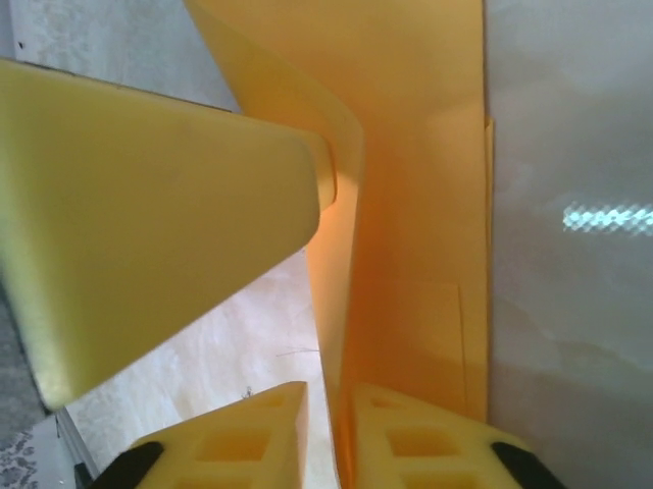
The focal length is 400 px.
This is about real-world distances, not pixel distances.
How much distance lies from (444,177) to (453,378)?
0.136ft

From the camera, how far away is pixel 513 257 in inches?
2.90

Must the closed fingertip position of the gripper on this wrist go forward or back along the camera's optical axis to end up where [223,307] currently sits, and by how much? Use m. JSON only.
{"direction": "forward", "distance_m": 0.067}

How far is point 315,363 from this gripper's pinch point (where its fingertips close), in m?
0.028

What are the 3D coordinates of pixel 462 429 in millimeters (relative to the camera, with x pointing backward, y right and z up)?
(-67, 23, -31)

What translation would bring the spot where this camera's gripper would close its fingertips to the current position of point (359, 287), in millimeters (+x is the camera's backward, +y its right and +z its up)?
(-9, 8, 25)

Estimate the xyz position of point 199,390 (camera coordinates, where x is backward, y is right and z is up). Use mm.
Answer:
(-188, -60, -67)

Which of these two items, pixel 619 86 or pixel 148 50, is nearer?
pixel 619 86

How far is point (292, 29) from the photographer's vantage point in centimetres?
10.8

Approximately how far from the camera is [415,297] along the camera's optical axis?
0.291ft

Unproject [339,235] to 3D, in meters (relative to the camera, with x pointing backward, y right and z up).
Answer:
(-0.104, 0.003, 0.003)

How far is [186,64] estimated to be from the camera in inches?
6.46

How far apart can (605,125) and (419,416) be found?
0.057 m

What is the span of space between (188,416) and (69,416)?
1.392 ft

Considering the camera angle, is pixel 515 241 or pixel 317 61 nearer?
pixel 515 241

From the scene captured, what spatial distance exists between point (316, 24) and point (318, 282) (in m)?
0.067

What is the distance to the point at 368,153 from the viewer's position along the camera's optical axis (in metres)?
0.094

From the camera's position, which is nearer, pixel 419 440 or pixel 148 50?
pixel 419 440

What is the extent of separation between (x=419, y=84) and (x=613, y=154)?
0.125 feet

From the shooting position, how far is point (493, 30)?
0.072m

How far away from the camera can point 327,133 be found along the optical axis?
100 millimetres

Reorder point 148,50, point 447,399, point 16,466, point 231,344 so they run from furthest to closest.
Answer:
point 16,466 > point 148,50 > point 231,344 > point 447,399

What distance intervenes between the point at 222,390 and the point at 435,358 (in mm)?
113

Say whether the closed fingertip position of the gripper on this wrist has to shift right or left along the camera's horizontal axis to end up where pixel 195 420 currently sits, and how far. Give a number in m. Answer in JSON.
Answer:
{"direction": "left", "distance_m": 0.024}

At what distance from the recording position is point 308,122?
0.106 m

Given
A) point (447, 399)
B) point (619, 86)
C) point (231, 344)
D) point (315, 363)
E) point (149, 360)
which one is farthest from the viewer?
point (149, 360)

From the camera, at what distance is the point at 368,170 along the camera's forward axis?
9.4cm
